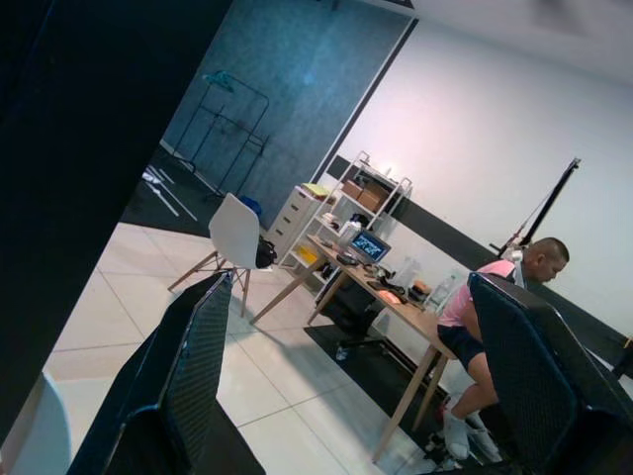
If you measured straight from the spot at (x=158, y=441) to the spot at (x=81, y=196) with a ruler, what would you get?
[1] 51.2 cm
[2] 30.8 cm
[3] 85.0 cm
[1]
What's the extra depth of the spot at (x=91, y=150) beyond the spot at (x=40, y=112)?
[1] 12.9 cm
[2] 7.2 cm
[2]
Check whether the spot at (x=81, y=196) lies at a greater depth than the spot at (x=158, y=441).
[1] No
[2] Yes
[2]
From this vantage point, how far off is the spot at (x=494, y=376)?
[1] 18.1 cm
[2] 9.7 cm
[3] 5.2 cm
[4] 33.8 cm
[2]
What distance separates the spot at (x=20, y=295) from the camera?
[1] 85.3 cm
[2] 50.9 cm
[2]
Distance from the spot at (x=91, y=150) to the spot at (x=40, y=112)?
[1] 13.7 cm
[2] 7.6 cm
[2]
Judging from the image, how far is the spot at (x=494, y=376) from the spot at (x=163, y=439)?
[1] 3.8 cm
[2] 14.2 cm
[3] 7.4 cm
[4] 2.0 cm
[3]
